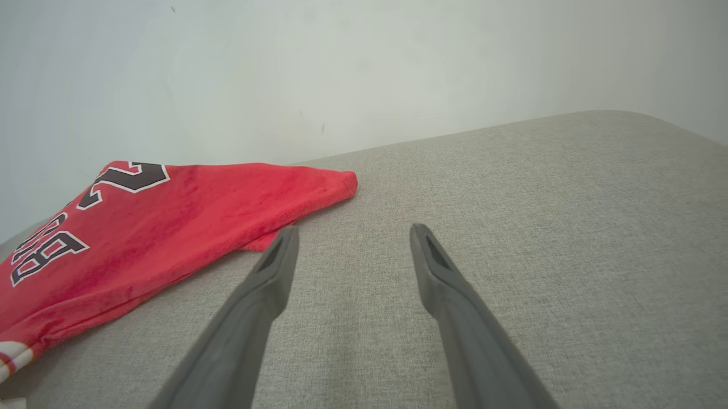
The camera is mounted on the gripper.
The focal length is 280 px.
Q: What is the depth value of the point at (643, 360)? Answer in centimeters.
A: 12.5
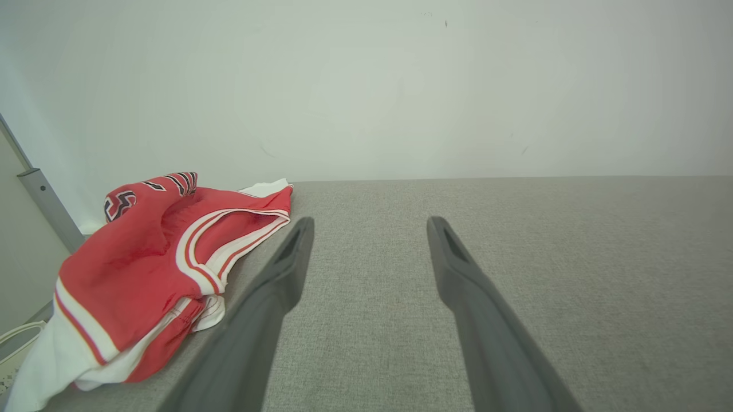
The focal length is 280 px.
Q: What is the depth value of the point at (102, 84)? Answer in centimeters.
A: 60.2
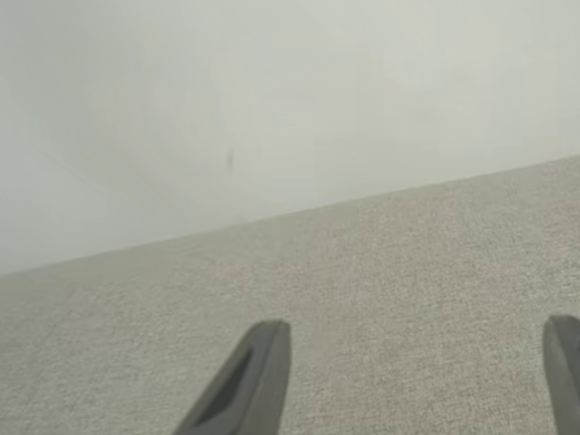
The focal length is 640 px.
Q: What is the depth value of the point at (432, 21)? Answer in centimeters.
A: 51.9
